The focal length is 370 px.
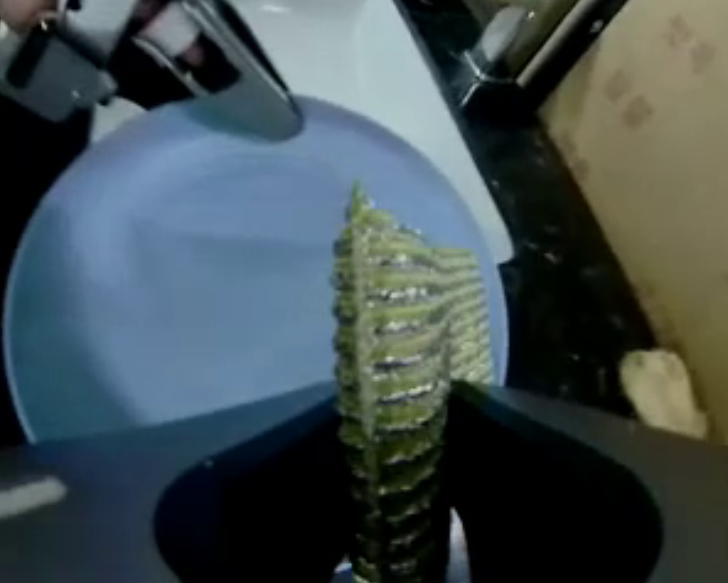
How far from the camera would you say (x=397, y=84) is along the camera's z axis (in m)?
0.391

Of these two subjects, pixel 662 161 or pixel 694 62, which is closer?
pixel 694 62

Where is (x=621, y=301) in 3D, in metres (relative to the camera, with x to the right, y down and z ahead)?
(0.233, 0.019, 0.297)

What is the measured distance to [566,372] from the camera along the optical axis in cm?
25.6

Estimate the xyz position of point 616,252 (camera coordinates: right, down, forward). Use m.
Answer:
(0.249, -0.029, 0.319)

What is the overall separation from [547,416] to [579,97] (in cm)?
35.8

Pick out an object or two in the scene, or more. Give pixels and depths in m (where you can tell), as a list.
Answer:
- scrubber [394,414]: 0.084 m
- plate [193,281]

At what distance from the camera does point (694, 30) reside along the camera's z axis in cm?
16.6

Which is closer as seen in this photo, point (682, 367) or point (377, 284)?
point (377, 284)

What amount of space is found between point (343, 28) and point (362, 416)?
0.531 m

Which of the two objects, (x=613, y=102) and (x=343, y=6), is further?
(x=343, y=6)

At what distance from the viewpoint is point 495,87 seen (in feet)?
1.106

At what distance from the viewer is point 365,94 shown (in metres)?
0.454

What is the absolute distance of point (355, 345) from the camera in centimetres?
8.4

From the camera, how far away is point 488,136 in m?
0.310

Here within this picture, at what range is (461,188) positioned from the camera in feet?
1.097

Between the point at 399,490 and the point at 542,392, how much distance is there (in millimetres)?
197

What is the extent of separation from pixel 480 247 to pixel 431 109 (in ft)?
0.679
